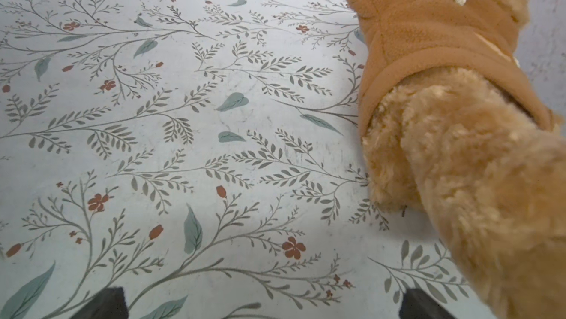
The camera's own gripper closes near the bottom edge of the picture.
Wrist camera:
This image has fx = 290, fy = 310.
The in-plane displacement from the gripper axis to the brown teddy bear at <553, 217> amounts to 8.8 centimeters right and 3.0 centimeters up.
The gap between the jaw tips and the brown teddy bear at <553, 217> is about 9.3 centimeters.
